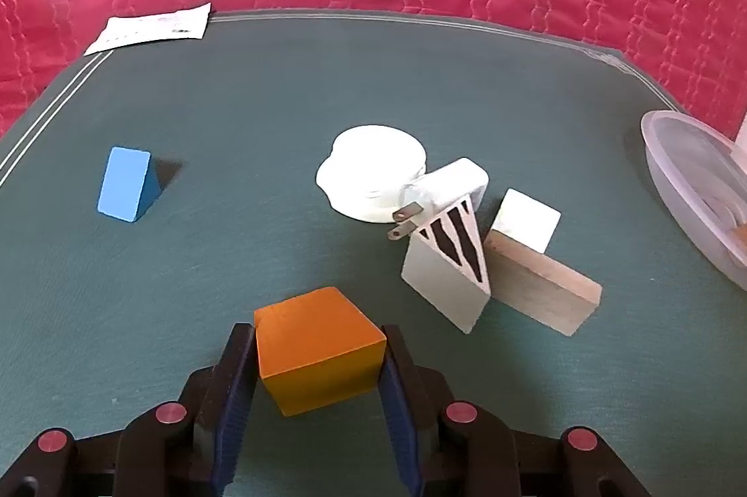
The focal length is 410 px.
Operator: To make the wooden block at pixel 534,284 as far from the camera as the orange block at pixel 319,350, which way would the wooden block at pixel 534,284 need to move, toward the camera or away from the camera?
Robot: toward the camera
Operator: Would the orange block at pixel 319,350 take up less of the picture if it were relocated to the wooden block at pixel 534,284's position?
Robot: yes
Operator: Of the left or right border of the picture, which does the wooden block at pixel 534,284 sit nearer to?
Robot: right
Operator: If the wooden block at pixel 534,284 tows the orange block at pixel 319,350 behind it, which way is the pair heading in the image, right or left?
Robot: right
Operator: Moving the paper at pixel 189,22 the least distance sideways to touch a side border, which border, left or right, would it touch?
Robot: left
